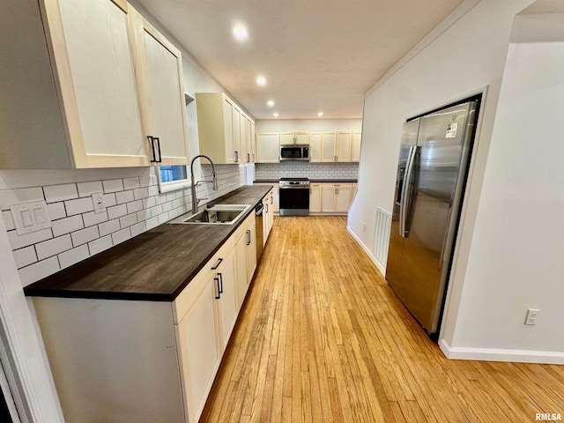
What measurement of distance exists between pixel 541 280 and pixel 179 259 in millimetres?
2337

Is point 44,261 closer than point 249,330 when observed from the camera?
Yes

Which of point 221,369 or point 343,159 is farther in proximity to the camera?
point 343,159

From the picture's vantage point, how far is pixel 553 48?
4.13 feet

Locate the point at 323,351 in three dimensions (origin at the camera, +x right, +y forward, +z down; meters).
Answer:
(0.33, 1.75, 1.10)

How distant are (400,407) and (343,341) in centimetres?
56

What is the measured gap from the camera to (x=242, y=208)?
2607mm

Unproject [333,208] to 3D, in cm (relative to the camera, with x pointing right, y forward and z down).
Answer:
(139, 602, -8)

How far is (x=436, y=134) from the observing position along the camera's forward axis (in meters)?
1.76

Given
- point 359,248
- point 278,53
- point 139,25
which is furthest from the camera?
point 359,248

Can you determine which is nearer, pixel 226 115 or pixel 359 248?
pixel 226 115

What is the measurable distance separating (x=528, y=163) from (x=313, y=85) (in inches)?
109

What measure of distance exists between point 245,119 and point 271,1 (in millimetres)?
2353

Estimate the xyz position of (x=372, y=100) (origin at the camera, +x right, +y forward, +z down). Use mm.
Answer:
(1405, 3479, -1721)

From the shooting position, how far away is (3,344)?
2.91 feet

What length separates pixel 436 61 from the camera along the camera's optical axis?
75.5 inches

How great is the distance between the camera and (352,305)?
7.59 feet

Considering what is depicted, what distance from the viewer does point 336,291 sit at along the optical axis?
8.40 feet

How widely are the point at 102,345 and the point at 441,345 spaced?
2.23 m

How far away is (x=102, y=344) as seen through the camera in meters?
0.99

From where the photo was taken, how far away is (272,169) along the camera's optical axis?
21.1ft

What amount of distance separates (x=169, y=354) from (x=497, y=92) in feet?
7.37

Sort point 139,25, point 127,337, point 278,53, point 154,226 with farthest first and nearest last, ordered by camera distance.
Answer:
point 278,53, point 154,226, point 139,25, point 127,337
